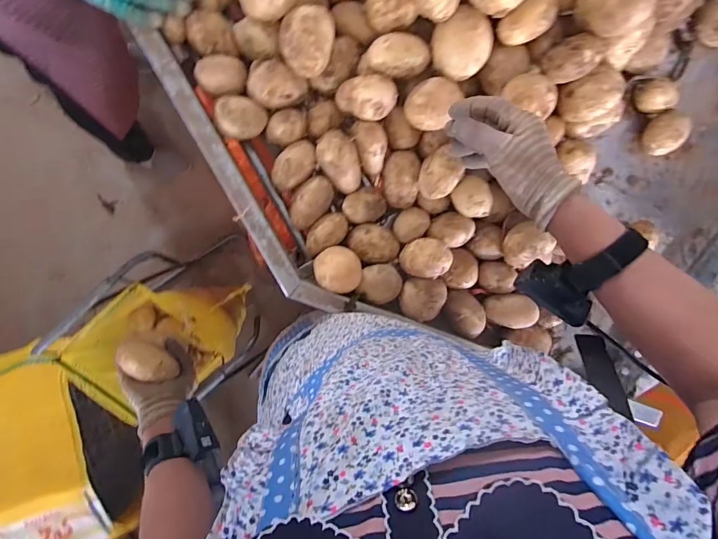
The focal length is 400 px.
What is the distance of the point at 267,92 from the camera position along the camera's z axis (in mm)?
511

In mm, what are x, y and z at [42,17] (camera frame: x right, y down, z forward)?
(-601, -476, 730)

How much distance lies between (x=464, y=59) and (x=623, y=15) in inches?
6.39

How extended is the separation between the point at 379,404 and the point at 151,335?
0.82 meters

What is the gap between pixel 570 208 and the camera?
36.5 centimetres

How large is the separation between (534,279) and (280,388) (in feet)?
1.01

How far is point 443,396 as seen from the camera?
0.29m

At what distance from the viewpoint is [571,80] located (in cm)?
49.3

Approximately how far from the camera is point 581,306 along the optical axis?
1.303 ft

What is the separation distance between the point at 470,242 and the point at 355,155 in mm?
200

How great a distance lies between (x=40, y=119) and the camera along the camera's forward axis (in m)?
1.41

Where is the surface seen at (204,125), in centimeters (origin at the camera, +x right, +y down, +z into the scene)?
(-20.2, -18.7, 51.1)

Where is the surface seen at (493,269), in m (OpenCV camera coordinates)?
(0.186, 0.000, 0.570)

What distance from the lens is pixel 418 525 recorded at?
0.705 feet

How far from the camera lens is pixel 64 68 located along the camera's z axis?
2.721ft

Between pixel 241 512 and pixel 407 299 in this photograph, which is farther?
pixel 407 299

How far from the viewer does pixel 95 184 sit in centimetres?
143.1

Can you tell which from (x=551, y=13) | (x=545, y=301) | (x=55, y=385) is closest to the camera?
(x=545, y=301)

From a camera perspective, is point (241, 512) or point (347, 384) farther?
point (347, 384)

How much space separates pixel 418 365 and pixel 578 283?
0.17m

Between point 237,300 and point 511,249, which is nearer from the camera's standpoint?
point 511,249

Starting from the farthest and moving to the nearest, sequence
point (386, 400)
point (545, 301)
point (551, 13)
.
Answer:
point (551, 13)
point (545, 301)
point (386, 400)

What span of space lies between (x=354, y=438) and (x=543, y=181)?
27.2 centimetres
